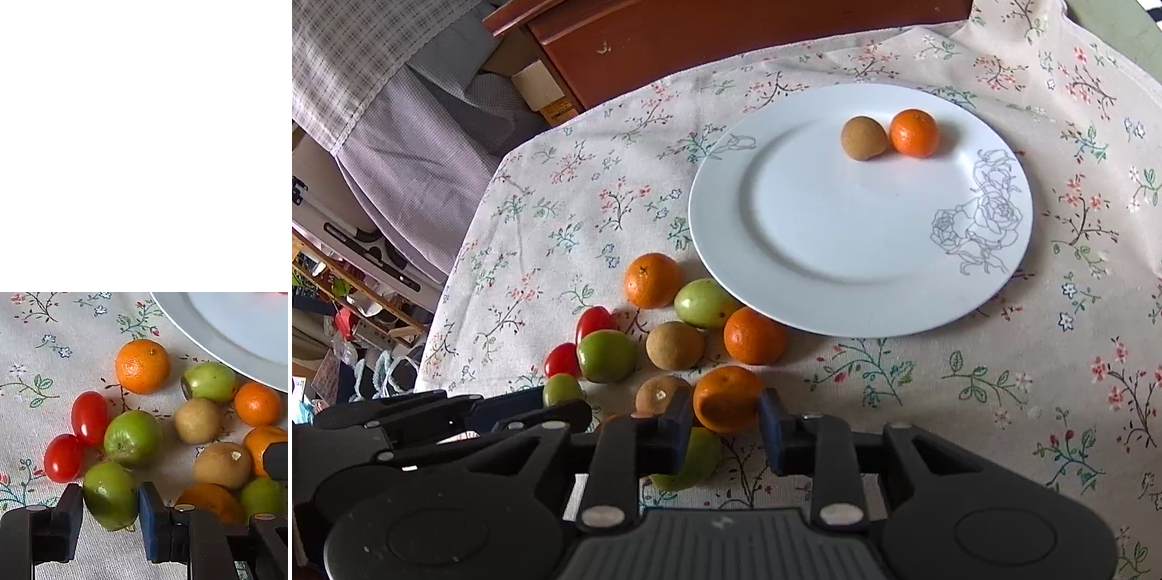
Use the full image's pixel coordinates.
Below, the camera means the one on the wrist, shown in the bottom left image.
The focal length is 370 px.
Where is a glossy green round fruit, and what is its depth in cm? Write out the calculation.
Pixel: (110, 496)
Edges: (103, 461), (118, 530)
Size in the image = sqrt((118 - 103)**2 + (530 - 461)**2) = 71 px
Physical size ~ 3.1 cm
Depth = focal length * physical size / size in the image = 370 * 3.1 / 71 = 16.2 cm
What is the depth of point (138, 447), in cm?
17.5
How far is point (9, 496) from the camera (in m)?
0.172
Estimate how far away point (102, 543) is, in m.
0.168
